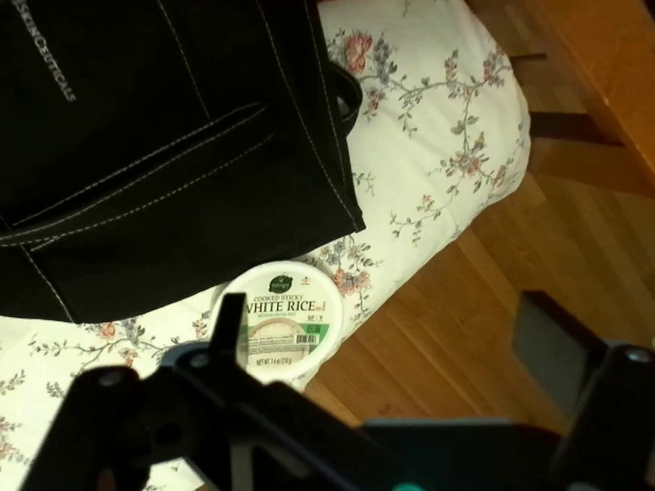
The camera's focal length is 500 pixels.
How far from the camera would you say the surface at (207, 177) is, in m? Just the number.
0.413
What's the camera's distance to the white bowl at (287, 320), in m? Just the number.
0.507
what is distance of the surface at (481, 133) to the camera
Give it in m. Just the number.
0.512
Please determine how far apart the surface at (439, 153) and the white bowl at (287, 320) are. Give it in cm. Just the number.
22.5
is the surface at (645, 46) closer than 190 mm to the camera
no
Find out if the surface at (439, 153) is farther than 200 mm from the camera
yes
